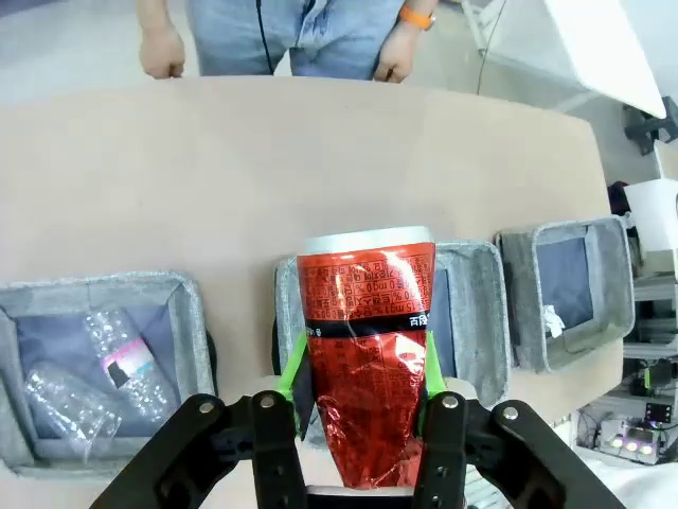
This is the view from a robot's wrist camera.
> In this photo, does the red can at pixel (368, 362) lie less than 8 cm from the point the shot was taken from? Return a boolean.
false
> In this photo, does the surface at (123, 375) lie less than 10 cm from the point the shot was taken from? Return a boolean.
false
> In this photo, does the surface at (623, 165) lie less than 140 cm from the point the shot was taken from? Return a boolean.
false
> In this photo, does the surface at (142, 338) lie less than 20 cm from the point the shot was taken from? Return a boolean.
false
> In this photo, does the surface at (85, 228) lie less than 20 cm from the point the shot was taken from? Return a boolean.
false
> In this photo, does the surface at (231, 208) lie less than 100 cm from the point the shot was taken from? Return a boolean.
true
